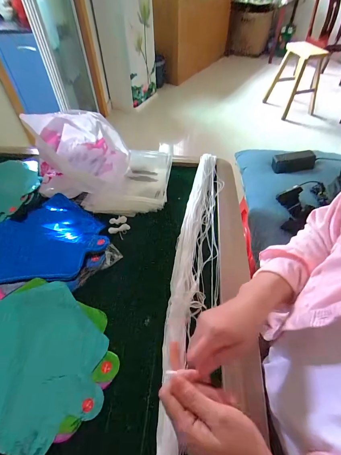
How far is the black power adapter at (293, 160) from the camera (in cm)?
83.7
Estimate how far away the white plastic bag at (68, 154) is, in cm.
61.1
